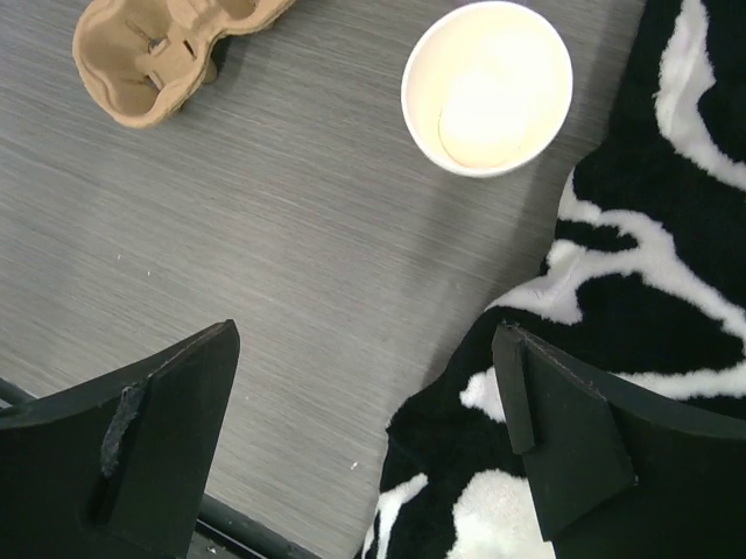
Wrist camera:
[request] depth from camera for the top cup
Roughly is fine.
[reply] 30 centimetres
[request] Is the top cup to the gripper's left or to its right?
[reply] Right
